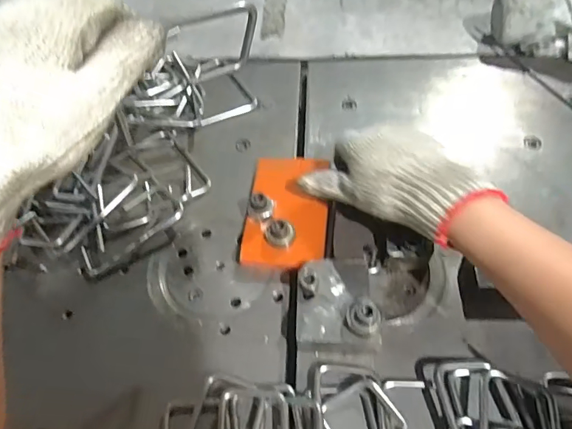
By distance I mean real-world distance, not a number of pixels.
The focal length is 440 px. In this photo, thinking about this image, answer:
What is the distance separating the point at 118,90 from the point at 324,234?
9.34 inches

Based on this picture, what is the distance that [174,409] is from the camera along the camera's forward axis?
341 mm

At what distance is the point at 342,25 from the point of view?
623 millimetres

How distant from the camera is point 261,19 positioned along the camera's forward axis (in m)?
0.647

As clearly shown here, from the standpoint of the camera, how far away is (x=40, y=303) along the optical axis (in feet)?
1.296

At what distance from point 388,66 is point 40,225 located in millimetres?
446

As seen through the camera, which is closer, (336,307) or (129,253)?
(336,307)

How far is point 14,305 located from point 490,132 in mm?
504

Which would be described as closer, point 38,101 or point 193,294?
point 38,101

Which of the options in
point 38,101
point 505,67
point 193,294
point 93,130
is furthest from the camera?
point 505,67

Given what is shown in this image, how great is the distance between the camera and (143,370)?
0.359 m

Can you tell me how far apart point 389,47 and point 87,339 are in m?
0.502

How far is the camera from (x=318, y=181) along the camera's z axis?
40.2cm

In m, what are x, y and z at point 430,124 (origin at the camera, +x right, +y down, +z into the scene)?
(0.164, -0.102, 0.503)

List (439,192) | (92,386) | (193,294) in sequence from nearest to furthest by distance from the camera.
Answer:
(439,192), (92,386), (193,294)

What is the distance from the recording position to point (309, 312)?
0.351 meters

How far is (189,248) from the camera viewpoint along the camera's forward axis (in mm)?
425

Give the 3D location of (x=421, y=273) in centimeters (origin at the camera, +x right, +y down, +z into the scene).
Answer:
(11.9, 5.2, 39.1)

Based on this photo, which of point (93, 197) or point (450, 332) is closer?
point (450, 332)

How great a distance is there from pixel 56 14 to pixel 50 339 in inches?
10.72

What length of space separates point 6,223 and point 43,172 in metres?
0.036

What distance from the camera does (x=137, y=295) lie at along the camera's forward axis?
0.401 m

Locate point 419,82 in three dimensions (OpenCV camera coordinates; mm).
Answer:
(165, -163, 549)
